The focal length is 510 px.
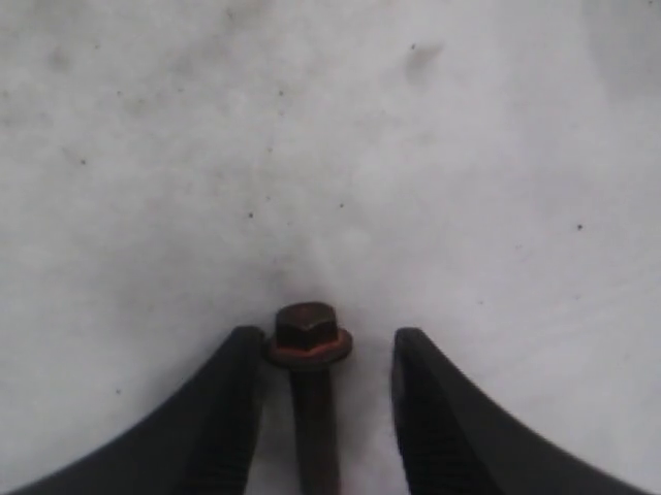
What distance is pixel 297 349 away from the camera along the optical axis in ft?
0.368

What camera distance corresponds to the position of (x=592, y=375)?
0.147 metres

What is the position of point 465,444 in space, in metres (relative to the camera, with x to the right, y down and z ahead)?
(0.019, 0.031, 0.072)

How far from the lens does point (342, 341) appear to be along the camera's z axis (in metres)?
0.116

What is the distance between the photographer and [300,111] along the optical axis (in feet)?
0.391

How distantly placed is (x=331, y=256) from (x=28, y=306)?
6.7 centimetres

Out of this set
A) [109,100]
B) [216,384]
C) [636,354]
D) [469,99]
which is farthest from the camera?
[636,354]

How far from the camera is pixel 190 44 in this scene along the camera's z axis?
11.2 centimetres

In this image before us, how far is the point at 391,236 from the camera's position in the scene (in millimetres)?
128

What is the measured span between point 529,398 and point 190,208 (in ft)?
0.345

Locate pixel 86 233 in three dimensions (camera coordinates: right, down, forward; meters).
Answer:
(-0.053, 0.002, 0.111)

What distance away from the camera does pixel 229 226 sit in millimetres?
118

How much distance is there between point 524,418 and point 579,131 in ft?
0.264

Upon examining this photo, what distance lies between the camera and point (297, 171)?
12.1cm

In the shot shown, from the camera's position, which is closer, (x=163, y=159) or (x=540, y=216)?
(x=163, y=159)

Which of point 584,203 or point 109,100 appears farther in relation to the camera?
point 584,203

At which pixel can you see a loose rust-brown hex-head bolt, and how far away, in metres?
[310, 332], 0.111 metres
